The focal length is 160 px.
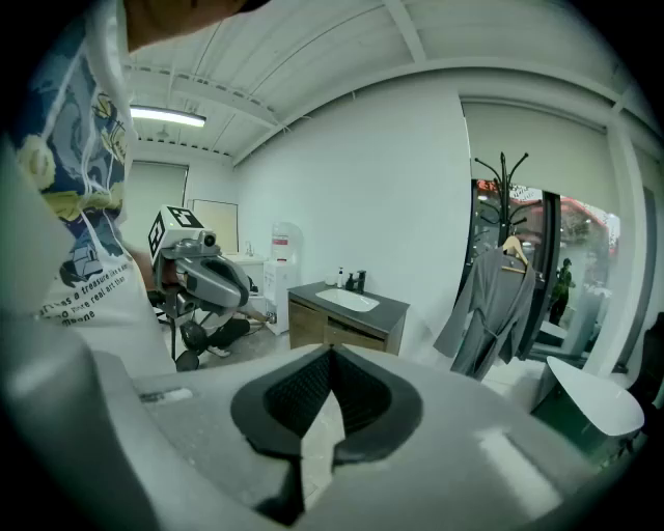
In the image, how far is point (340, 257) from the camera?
1332 millimetres

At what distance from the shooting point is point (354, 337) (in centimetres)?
77.7

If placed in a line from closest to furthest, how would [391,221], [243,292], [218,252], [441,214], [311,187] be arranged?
1. [243,292]
2. [218,252]
3. [441,214]
4. [391,221]
5. [311,187]

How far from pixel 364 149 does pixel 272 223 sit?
52.53 inches

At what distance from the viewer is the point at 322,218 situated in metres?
1.411

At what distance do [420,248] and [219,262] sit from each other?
3.529 feet

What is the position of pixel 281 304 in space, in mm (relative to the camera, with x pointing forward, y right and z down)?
(1580, -545, 416)

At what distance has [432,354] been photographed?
0.948 m

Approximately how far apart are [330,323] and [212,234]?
2.585 feet

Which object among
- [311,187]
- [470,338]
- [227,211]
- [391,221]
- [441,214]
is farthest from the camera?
[227,211]

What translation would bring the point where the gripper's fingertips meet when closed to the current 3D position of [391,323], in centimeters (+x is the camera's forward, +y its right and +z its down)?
(65.6, 30.9, 25.0)

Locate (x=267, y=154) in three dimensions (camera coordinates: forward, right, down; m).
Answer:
(1.886, -0.955, -1.599)

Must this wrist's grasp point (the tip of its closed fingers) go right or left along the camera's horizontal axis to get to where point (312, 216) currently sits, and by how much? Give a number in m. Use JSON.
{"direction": "left", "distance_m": 0.193}

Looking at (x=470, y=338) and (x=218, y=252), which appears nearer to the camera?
(x=218, y=252)

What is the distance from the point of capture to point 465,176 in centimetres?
74.8

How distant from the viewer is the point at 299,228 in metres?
1.591

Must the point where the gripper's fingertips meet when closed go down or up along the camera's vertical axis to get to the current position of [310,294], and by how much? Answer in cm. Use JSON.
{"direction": "down", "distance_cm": 15.1}

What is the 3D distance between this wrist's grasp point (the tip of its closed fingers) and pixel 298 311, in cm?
96.8

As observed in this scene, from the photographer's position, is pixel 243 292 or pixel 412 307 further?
pixel 412 307

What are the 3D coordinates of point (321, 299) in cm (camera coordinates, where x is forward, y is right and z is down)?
(100.3, -8.1, 22.3)

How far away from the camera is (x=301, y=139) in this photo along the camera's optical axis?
1.499 meters

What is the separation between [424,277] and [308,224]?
112.7cm

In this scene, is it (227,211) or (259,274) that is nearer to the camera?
(259,274)

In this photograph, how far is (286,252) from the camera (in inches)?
63.82

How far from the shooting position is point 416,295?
3.286ft

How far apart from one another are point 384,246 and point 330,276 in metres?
0.500

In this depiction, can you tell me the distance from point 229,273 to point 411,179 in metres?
1.185
